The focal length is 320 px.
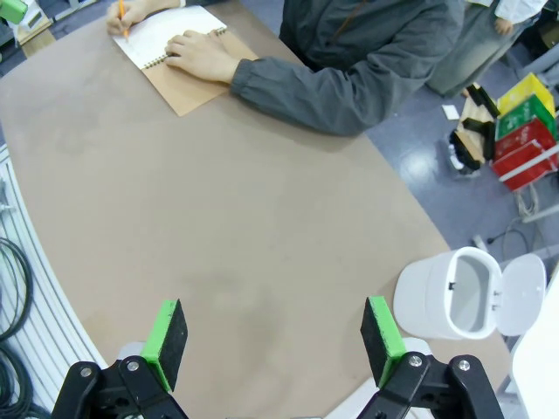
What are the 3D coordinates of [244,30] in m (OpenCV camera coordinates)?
(-0.074, -0.402, 0.606)

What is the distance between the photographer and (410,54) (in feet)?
1.559

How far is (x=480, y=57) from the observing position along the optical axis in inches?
57.28

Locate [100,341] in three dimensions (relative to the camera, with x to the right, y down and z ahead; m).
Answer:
(-0.263, 0.185, 0.392)

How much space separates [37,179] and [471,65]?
2139 mm

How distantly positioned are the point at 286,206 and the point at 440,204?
1511 mm

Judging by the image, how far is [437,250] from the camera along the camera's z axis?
0.549 metres

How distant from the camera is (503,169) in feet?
5.959

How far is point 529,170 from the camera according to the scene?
5.412ft

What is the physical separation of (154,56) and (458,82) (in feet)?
6.478

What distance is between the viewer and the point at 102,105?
1.618 feet

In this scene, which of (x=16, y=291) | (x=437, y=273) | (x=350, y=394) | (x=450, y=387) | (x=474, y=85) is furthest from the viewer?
(x=474, y=85)

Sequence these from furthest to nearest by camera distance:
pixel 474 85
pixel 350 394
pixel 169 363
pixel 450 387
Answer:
pixel 474 85 > pixel 350 394 > pixel 169 363 > pixel 450 387

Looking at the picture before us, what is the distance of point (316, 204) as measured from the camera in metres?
0.522

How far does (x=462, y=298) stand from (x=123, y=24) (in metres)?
0.828

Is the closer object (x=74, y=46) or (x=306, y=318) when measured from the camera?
(x=306, y=318)

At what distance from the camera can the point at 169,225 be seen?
1.519 ft

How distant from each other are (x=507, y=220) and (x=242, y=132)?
6.910 feet

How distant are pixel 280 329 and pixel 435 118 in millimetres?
1958

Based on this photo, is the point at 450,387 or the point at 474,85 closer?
the point at 450,387

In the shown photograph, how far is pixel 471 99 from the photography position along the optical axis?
79.30 inches

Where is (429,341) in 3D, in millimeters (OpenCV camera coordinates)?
(269, 225, 495)

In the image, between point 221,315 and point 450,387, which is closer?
point 450,387
